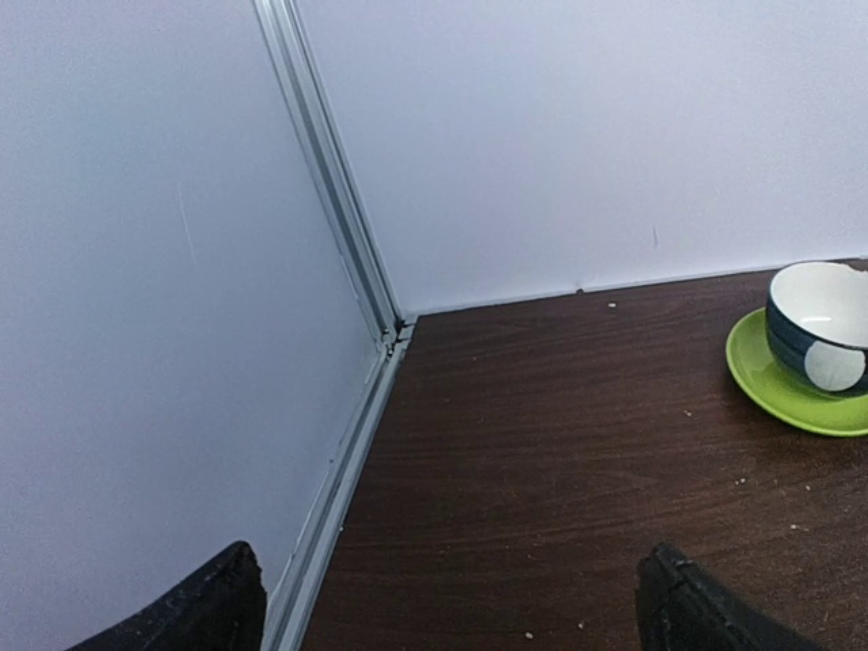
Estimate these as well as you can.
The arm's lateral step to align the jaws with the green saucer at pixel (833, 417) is 25.2cm to the right.
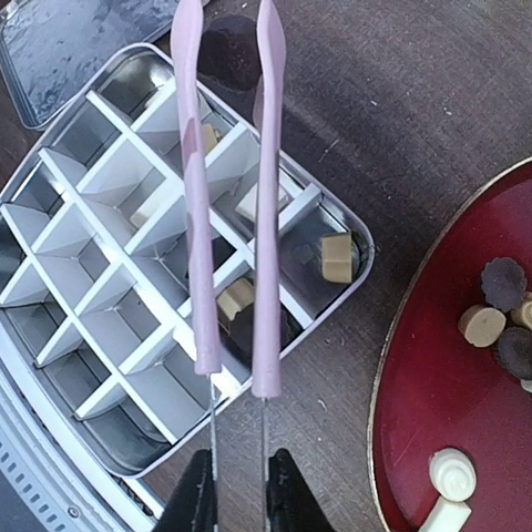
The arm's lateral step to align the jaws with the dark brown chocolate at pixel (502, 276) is 14.1cm to the right.
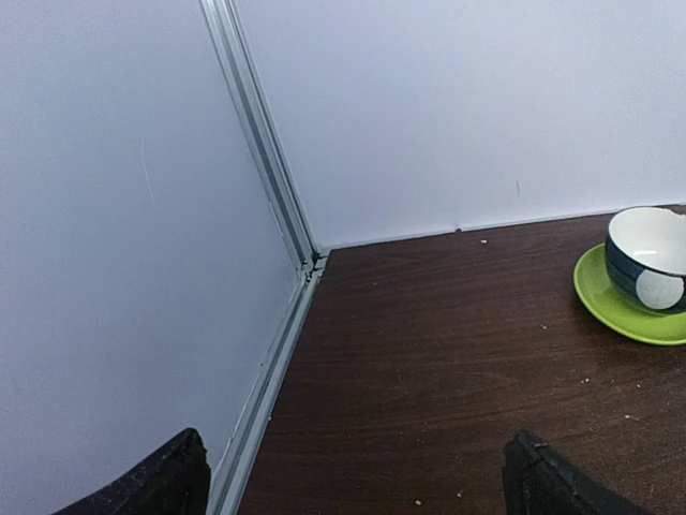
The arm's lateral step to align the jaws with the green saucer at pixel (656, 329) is 25.5cm to the right.
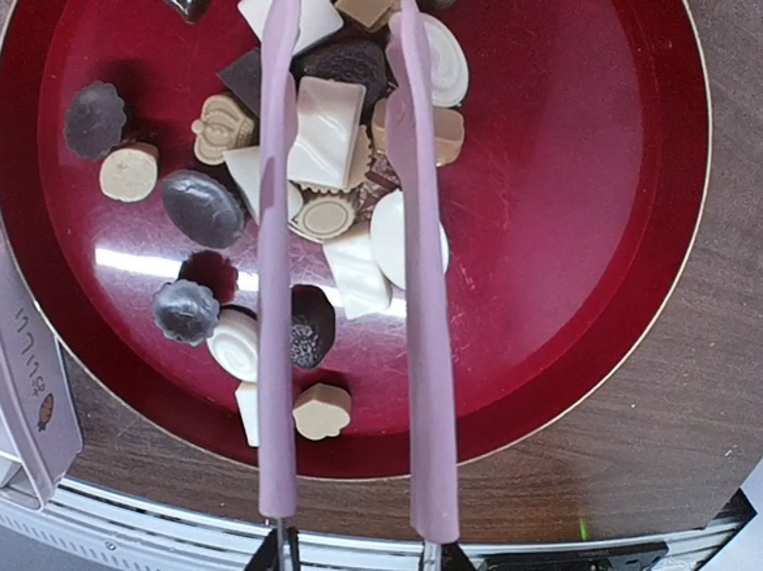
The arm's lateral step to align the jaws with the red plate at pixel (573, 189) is 9.2cm to the right.
